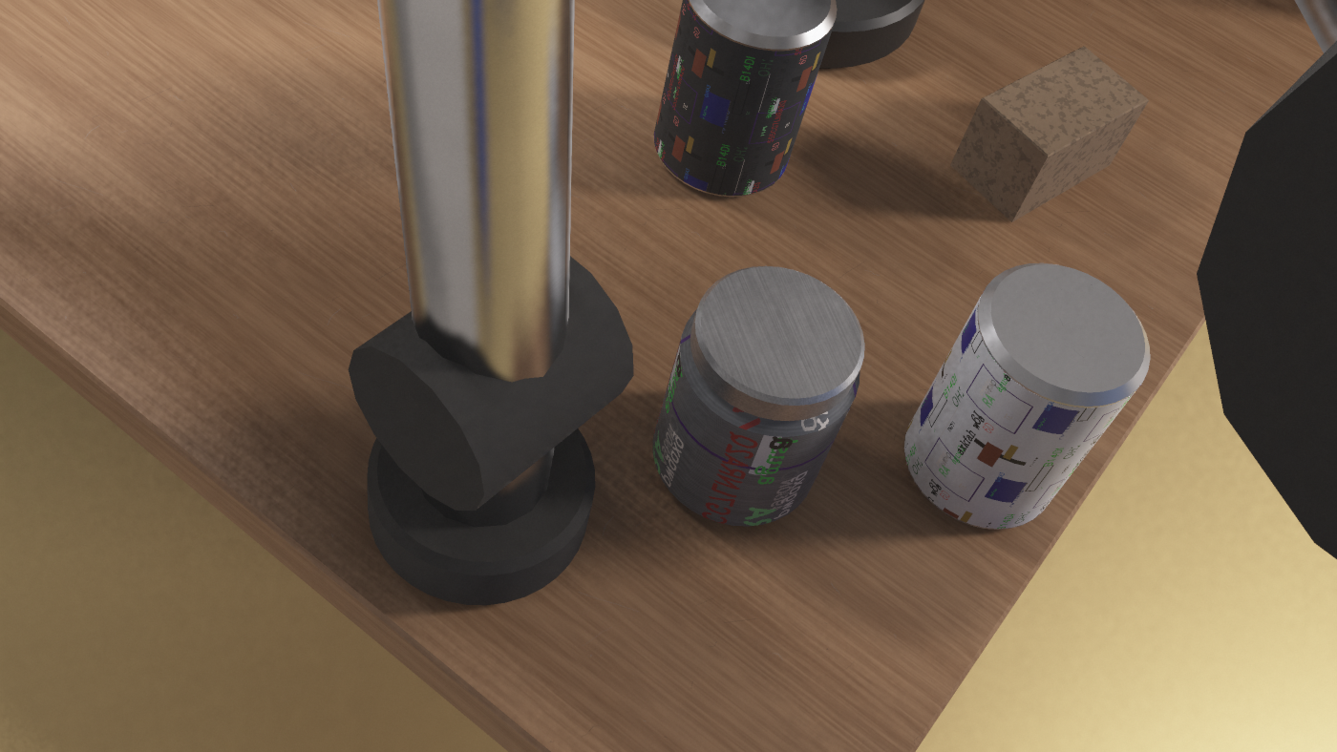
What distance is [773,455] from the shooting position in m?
0.563

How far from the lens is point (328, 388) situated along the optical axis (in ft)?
2.046

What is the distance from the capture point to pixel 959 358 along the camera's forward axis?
587 millimetres

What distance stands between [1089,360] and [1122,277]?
0.205m

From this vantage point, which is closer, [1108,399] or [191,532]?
[1108,399]

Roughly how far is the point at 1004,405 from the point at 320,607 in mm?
1103

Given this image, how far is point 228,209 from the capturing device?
673 millimetres

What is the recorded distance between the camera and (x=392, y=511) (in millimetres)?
554

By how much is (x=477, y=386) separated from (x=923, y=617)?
24.3cm

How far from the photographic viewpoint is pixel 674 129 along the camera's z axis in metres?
0.708

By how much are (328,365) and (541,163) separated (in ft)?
0.834

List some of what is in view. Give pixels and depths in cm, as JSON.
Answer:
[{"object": "can", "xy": [739, 90], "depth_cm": 66.6}, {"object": "jar", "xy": [757, 394], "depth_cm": 53.8}]

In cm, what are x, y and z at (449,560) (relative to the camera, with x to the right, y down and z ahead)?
(-8.7, 7.3, 54.7)

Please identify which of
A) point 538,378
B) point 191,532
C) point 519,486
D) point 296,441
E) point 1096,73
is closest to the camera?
point 538,378

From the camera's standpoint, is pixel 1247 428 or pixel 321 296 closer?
pixel 1247 428

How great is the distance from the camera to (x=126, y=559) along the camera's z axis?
4.940 feet

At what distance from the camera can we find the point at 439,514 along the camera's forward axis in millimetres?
557

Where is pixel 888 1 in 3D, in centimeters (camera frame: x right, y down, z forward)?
(12.6, -21.5, 79.3)
